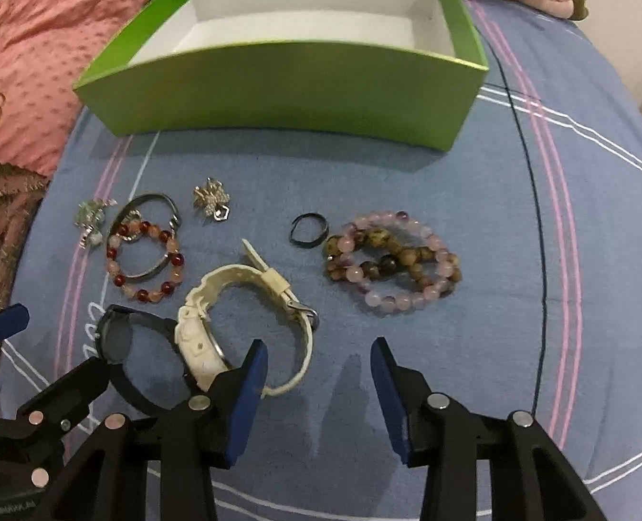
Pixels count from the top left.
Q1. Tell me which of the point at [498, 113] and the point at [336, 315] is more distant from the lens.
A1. The point at [498, 113] is more distant.

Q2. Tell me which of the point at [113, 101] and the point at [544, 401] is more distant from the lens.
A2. The point at [113, 101] is more distant.

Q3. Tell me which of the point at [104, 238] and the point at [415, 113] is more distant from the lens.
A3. The point at [104, 238] is more distant.

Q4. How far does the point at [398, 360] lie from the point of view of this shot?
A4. About 5.5 in from the camera.

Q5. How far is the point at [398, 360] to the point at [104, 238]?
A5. Around 8.4 in.

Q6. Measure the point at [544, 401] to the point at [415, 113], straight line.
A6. My estimate is 7.4 in.

